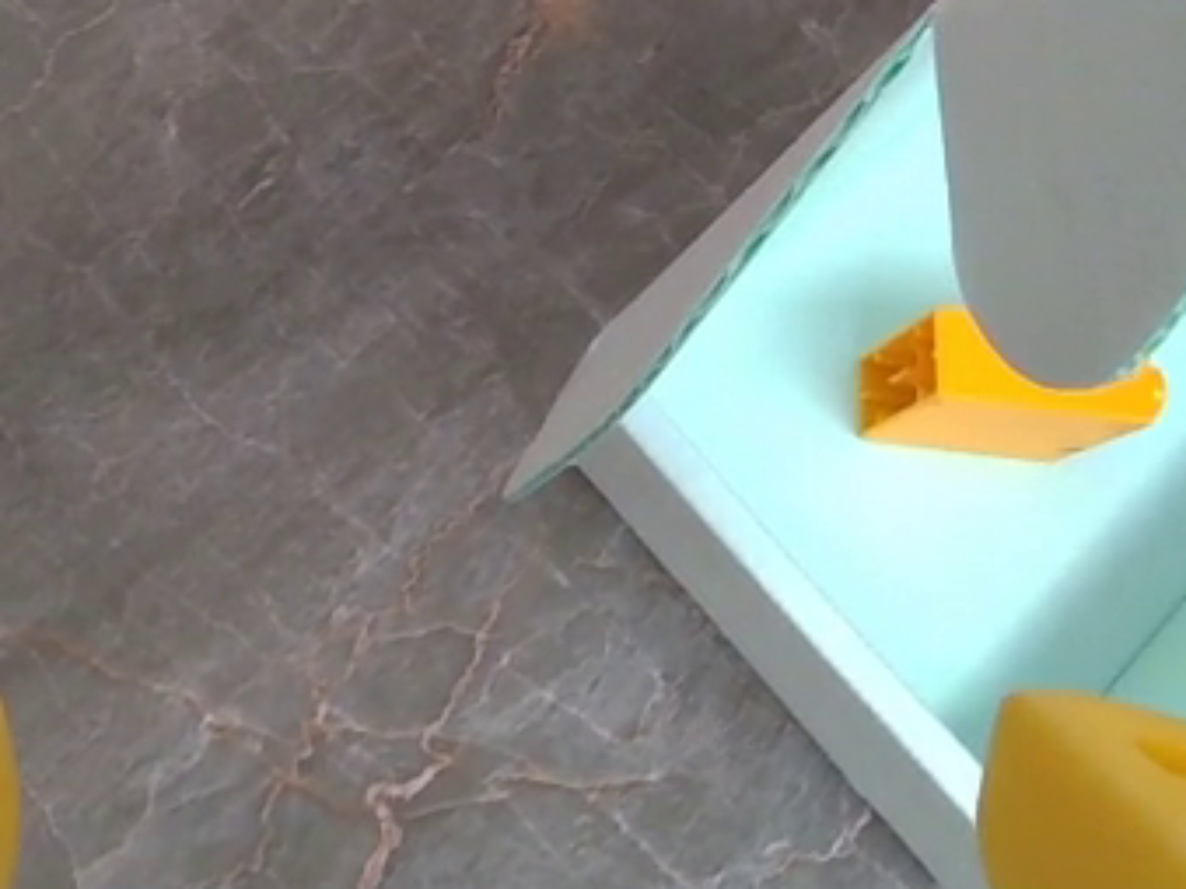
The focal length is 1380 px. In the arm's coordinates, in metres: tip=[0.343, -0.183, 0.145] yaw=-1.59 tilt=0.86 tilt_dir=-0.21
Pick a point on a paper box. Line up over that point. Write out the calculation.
Paper box: at (1131, 152)
Where the gripper would land: (337, 784)
Error right in the picture ≈ 0.035 m
Error up in the picture ≈ 0.034 m
Picture right, in the arm's axes = (cos(yaw), sin(yaw)) = (cos(-1.59), sin(-1.59)) = (-0.019, -1.000)
Picture up, in the arm's axes = (-sin(yaw), cos(yaw)) = (1.000, -0.019)
Move = error right · picture right + error up · picture up = 0.035 · (-0.019, -1.000) + 0.034 · (1.000, -0.019) = (0.033, -0.036) m
Goal = tip + move = (0.343, -0.183) + (0.033, -0.036) = (0.376, -0.219) m
Distance to move = √(0.033² + (-0.036)²) = 0.049 m
Lined up before the move (within 0.02 m)? 0.049 ≥ 0.02, so no
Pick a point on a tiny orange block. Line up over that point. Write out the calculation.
Tiny orange block: at (942, 390)
Where the gripper would land: (337, 784)
Error right in the picture ≈ 0.093 m
Error up in the picture ≈ 0.058 m
Picture right, in the arm's axes = (cos(yaw), sin(yaw)) = (cos(-1.59), sin(-1.59)) = (-0.019, -1.000)
Picture up, in the arm's axes = (-sin(yaw), cos(yaw)) = (1.000, -0.019)
Move = error right · picture right + error up · picture up = 0.093 · (-0.019, -1.000) + 0.058 · (1.000, -0.019) = (0.056, -0.094) m
Goal = tip + move = (0.343, -0.183) + (0.056, -0.094) = (0.399, -0.277) m
Distance to move = √(0.056² + (-0.094)²) = 0.109 m
Lined up before the move (within 0.02 m)? 0.109 ≥ 0.02, so no
